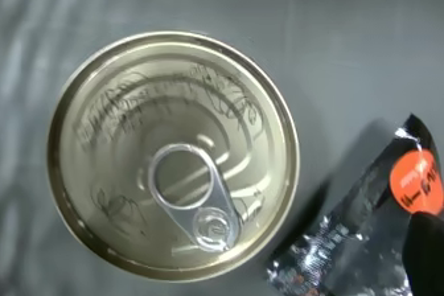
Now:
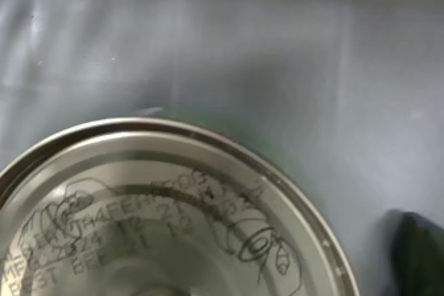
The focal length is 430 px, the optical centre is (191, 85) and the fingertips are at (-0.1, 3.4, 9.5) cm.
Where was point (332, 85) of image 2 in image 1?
[283, 21]
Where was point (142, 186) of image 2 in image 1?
[167, 76]
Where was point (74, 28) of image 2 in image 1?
out of view
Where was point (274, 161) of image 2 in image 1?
[248, 55]
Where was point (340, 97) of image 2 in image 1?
[288, 29]
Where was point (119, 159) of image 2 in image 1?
[152, 59]
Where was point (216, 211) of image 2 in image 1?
[212, 88]
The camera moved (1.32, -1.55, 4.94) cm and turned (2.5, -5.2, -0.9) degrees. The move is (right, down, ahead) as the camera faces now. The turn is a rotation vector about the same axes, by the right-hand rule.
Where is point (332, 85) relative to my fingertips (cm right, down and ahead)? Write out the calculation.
Match in image 1: (283, 21)
Lens distortion: small
Without the rotation = (283, 21) rotated by (-2.5, 5.2, 0.9) degrees = (325, 41)
Shift in y = 41 - 85 = -44 px
Pixels from centre = 41 - 85 = -44 px
Depth = (focal length * move down - pixels from centre * move ahead) / shift = (430 * (-1.55) - (-44) * 4.94) / (-44) = (-666.5 - (-217.36)) / (-44) = -449.14 / (-44) = 10.2 cm
Right of the camera = (x - centre x) * depth / focal length = (332 - 191) * 10.2 / 430 = 3.3 cm
Down from the camera = (y - centre y) * depth / focal length = (85 - 85) * 10.2 / 430 = 0.0 cm
From the fingertips = (right, down, depth) - fingertips = (3.3, 0.0, 10.2) - (-0.1, 3.4, 9.5) = (3.4, -3.4, 0.7) cm
If I closed now, would that point be between the fingertips? no
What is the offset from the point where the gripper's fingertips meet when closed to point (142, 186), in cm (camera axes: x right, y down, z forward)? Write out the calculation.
Match in image 1: (167, 76)
Lens distortion: small
Without the rotation = (167, 76) rotated by (-2.5, 5.2, 0.9) degrees = (206, 95)
Shift in y = 95 - 186 = -91 px
Pixels from centre = 95 - 85 = 10 px
Depth = (focal length * move down - pixels from centre * move ahead) / shift = (430 * (-1.55) - 10 * 4.94) / (-91) = (-666.5 - 49.4) / (-91) = -715.9 / (-91) = 7.9 cm
Right of the camera = (x - centre x) * depth / focal length = (142 - 191) * 7.9 / 430 = -0.9 cm
Down from the camera = (y - centre y) * depth / focal length = (186 - 85) * 7.9 / 430 = 1.9 cm
From the fingertips = (right, down, depth) - fingertips = (-0.9, 1.9, 7.9) - (-0.1, 3.4, 9.5) = (-0.8, -1.5, -1.6) cm
If I closed now, would that point be between the fingertips? no
